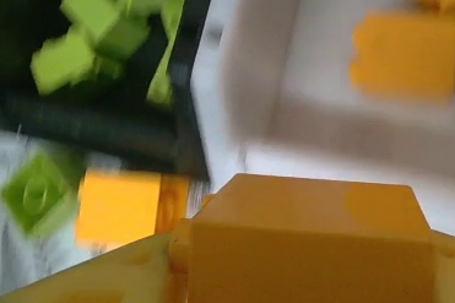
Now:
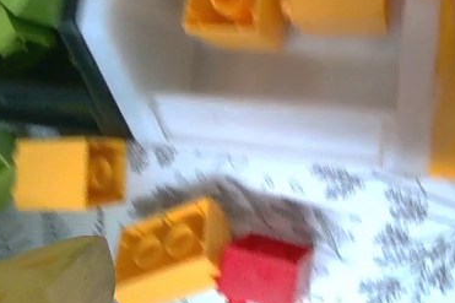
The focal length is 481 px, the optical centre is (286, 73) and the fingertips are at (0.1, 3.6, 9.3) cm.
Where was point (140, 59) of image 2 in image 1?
[237, 108]
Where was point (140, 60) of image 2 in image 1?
[238, 109]
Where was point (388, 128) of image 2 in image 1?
out of view
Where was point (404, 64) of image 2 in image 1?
out of view
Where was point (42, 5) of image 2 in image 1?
[119, 38]
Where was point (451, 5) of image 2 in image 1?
out of view
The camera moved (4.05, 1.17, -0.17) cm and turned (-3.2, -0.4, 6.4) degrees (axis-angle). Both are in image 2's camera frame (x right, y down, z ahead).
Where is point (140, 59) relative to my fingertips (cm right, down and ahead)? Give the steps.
Match in image 1: (237, 108)
Lens distortion: small
Without the rotation = (237, 108) rotated by (3.2, 0.4, -6.4) degrees = (243, 86)
Shift in x = 243 - 140 = 103 px
Pixels from centre = 243 - 286 = -43 px
Depth = (focal length * move right - pixels from centre * move ahead) / shift = (481 * 4.05 - (-43) * (-0.17)) / 103 = (1948.05 - 7.31) / 103 = 1940.74 / 103 = 18.8 cm
Right of the camera = (x - centre x) * depth / focal length = (140 - 286) * 18.8 / 481 = -5.7 cm
Down from the camera = (y - centre y) * depth / focal length = (59 - 73) * 18.8 / 481 = -0.5 cm
Offset = (right, down, depth) - fingertips = (-5.7, -0.5, 18.8) - (0.1, 3.6, 9.3) = (-5.8, -4.1, 9.5) cm
Between the fingers? no
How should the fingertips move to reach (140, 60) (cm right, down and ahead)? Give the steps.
Match in image 1: (238, 109)
Lens distortion: small
Without the rotation = (238, 109) rotated by (3.2, 0.4, -6.4) degrees = (244, 87)
Shift in x = 244 - 140 = 104 px
Pixels from centre = 244 - 286 = -42 px
Depth = (focal length * move right - pixels from centre * move ahead) / shift = (481 * 4.05 - (-42) * (-0.17)) / 104 = (1948.05 - 7.14) / 104 = 1940.91 / 104 = 18.7 cm
Right of the camera = (x - centre x) * depth / focal length = (140 - 286) * 18.7 / 481 = -5.7 cm
Down from the camera = (y - centre y) * depth / focal length = (60 - 73) * 18.7 / 481 = -0.5 cm
Offset = (right, down, depth) - fingertips = (-5.7, -0.5, 18.7) - (0.1, 3.6, 9.3) = (-5.8, -4.1, 9.4) cm
Between the fingers? no
